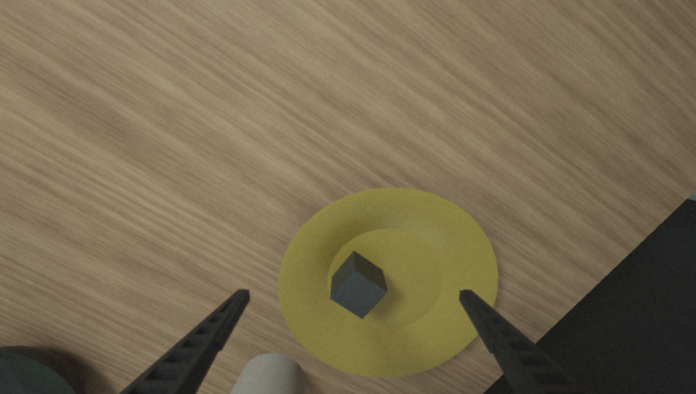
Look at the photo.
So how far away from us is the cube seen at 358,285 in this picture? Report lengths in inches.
7.6

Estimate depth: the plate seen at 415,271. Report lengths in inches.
8.7

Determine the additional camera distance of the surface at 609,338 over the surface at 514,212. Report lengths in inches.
10.9

